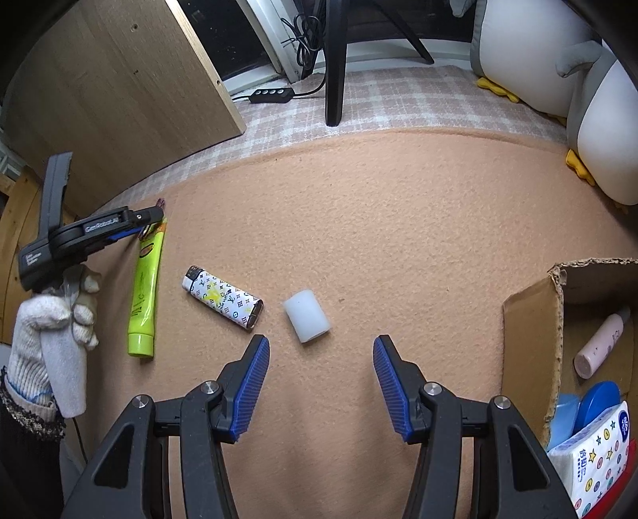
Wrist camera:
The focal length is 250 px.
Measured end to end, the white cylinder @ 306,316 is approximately 0.030 metres.
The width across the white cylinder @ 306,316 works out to 0.021 metres.
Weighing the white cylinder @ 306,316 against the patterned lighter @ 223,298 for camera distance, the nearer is the white cylinder.
